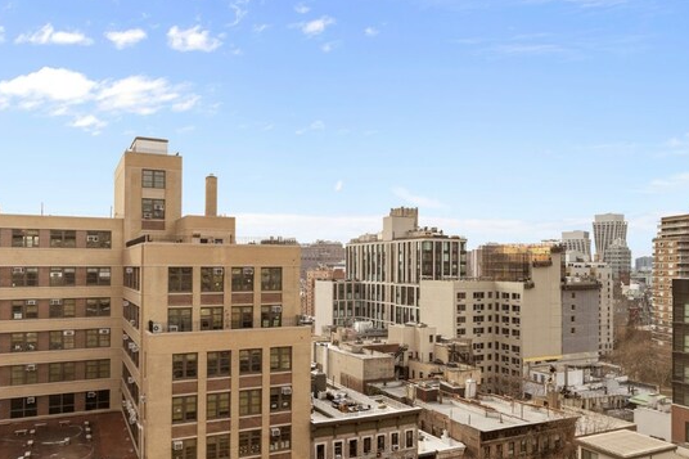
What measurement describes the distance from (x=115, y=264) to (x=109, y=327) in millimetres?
6658

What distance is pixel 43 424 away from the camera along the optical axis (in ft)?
176

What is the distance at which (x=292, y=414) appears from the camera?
49.5 metres

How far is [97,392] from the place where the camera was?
191 feet

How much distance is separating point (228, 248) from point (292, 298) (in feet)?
24.8

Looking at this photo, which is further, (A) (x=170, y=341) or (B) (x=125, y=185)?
(B) (x=125, y=185)

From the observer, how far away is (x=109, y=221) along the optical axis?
58747 mm

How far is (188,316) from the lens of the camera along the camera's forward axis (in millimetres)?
47559

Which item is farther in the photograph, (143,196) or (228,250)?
(143,196)

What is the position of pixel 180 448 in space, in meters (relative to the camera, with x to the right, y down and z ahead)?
(-13.18, 17.57, 44.88)

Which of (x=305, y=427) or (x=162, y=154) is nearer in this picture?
(x=305, y=427)

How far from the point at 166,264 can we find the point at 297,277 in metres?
11.5

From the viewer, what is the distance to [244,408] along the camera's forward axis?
1876 inches

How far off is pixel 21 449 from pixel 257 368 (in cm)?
2067

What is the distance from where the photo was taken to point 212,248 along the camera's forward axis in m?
48.4

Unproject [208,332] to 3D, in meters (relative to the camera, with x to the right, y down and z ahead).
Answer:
(-11.22, 8.52, 46.49)

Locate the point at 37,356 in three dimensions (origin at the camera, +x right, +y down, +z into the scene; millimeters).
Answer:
(-30769, 12780, 56097)

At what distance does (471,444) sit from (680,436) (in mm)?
20476

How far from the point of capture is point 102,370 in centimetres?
5874

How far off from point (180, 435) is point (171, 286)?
1210cm

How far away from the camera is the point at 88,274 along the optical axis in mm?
58428
